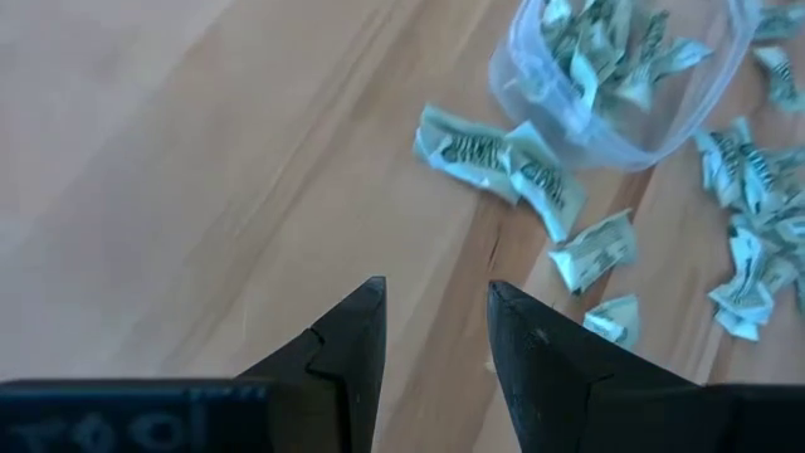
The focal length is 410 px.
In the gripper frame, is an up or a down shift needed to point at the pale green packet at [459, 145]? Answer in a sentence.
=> To aim directly at the pale green packet at [459, 145], the end effector must shift, in its own frame, up.
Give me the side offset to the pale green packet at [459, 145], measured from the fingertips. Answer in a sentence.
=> Taken left-right from the claw, the pale green packet at [459, 145] is located 1.4 centimetres right.
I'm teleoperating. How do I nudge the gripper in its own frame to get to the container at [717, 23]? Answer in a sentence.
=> Measured from the fingertips in gripper coordinates, the container at [717, 23] lies 19.6 centimetres right, 9.3 centimetres up and 20.2 centimetres forward.
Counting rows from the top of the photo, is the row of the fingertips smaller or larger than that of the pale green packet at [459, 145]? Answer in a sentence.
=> The row number is larger for the fingertips.
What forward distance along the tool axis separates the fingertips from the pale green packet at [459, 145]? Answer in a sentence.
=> The forward distance from the fingertips along the approach axis to the pale green packet at [459, 145] is 9.3 centimetres.
